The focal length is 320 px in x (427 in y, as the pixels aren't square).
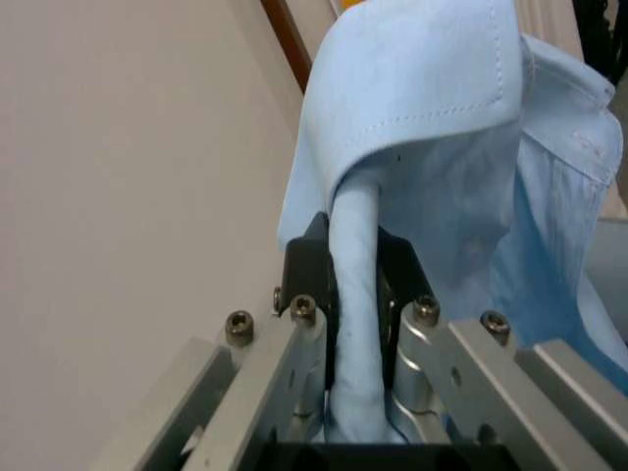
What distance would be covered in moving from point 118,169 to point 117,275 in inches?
4.67

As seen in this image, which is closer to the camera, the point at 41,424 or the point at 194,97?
the point at 41,424

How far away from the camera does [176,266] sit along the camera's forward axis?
1.712 feet

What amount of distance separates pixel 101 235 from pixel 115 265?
36 millimetres

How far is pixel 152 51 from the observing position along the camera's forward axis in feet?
1.76

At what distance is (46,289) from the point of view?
38.6cm

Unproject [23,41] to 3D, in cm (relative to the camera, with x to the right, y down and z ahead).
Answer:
(-36.7, -18.6, 40.1)

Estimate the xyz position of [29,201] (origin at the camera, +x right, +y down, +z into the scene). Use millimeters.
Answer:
(-344, -32, 384)

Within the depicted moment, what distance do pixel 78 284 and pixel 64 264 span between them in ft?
0.08

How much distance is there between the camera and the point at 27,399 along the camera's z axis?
361 mm

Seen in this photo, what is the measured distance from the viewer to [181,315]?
51.7 centimetres

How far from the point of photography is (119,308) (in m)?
0.45

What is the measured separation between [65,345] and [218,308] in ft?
0.75

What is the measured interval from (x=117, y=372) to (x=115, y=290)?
84mm

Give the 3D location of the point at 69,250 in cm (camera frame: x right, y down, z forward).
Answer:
(-31.5, 1.3, 40.9)

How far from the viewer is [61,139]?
0.42m

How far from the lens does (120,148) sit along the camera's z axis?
475 mm

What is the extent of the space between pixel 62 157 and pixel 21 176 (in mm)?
48

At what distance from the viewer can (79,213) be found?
0.42 meters
